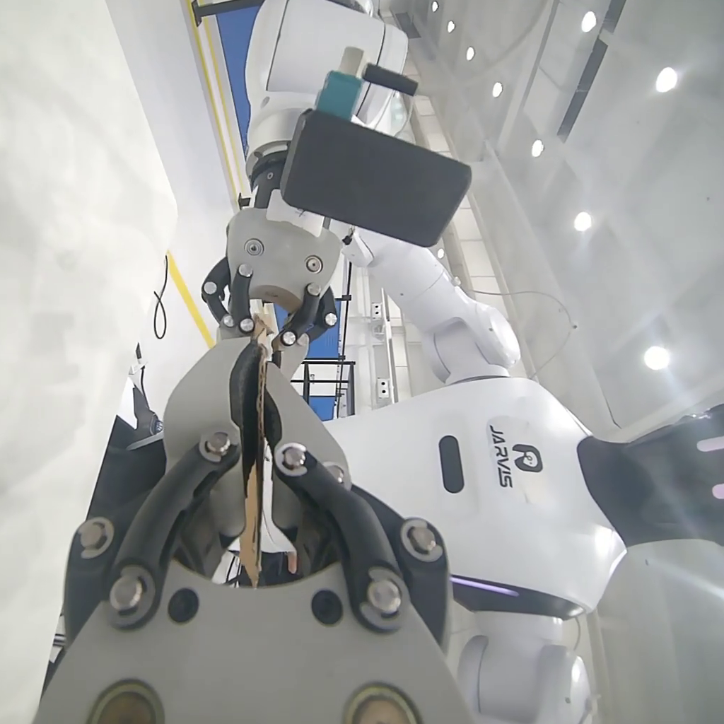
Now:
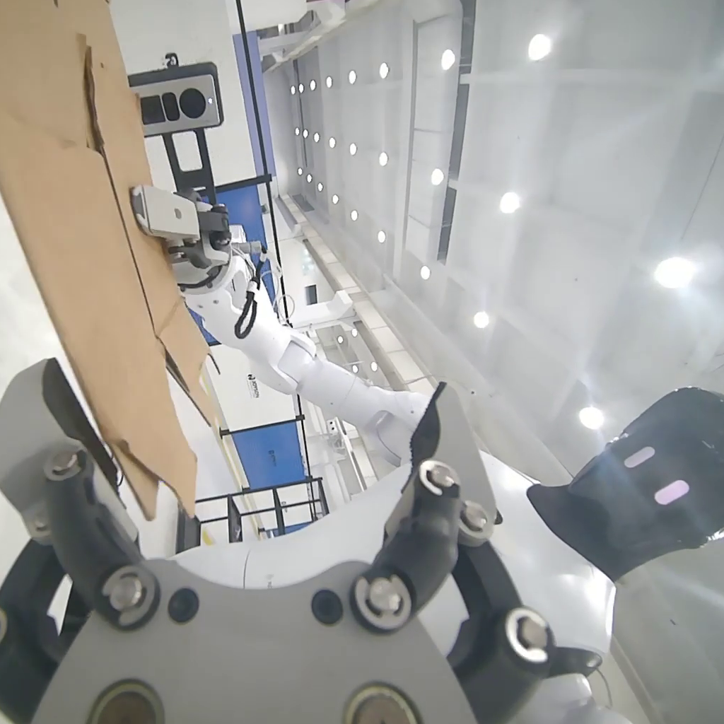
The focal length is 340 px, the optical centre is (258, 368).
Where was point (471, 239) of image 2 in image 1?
[607, 115]
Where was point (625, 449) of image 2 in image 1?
[703, 431]
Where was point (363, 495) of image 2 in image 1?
[398, 404]
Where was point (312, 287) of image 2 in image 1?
hidden
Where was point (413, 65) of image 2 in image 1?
out of view
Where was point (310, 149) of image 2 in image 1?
out of view
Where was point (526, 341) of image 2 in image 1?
[624, 259]
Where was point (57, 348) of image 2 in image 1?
[92, 198]
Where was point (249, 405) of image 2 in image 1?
hidden
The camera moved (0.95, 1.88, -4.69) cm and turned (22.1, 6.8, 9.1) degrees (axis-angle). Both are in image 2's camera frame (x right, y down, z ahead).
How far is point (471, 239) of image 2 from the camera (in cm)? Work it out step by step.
In image 1: (607, 115)
Lens distortion: too large to triangulate
Depth by eye ≈ 421.2 cm
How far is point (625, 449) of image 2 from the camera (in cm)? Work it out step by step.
In image 1: (703, 431)
Lens distortion: too large to triangulate
Depth by eye ≈ 39.8 cm
